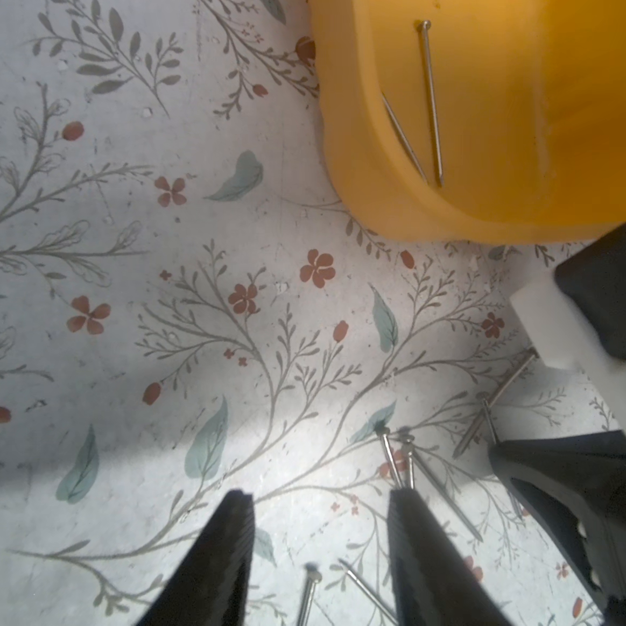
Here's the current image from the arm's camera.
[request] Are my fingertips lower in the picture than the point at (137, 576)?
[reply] No
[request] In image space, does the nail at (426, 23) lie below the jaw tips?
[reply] No
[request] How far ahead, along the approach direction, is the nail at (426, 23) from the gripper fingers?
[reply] About 15.7 centimetres
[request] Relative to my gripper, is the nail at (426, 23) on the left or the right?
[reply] Right
